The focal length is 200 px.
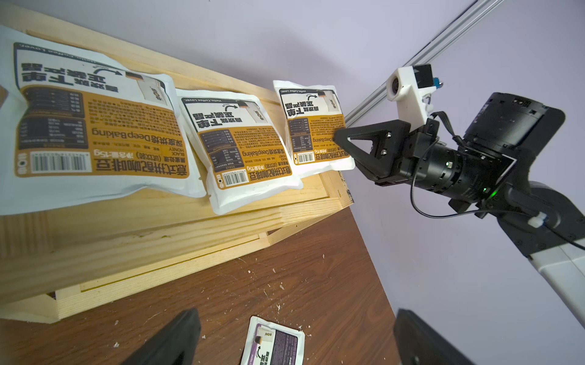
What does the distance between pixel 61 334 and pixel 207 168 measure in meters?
0.261

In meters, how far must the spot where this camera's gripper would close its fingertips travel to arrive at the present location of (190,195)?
0.101

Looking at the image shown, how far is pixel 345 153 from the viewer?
27.8 centimetres

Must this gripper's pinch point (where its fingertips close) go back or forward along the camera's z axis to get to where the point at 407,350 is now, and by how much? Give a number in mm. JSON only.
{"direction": "back", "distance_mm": 24}

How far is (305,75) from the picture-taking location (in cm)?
49.9

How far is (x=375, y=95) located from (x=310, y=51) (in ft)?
1.021

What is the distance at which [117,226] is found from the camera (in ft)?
0.417

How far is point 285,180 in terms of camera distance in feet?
0.672

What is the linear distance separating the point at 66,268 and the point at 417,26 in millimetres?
688

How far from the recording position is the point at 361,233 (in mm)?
728

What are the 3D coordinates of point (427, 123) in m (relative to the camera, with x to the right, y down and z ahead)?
(0.148, -0.076, 0.225)

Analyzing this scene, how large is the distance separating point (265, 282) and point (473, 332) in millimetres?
582

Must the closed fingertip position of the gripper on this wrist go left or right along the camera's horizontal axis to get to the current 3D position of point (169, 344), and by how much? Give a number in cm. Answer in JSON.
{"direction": "left", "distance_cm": 4.7}

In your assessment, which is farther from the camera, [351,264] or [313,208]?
[351,264]

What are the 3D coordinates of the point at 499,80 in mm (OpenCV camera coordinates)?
(490, -259, 485)

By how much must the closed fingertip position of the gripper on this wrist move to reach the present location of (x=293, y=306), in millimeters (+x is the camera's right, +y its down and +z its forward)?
(1, 162, 330)

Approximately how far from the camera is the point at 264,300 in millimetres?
393

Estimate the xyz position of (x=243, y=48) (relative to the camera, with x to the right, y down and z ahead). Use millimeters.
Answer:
(-93, -262, 385)

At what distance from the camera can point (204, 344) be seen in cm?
30.8

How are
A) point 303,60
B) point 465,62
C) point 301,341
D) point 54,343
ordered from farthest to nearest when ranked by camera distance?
point 465,62
point 303,60
point 301,341
point 54,343

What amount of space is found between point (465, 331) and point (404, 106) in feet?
2.052

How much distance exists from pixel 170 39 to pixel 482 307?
879mm

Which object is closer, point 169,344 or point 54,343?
point 169,344

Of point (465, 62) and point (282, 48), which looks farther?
point (465, 62)

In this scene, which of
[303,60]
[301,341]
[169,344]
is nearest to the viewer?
[169,344]

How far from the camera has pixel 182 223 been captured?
0.151 metres

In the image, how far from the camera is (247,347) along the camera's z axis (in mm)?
340
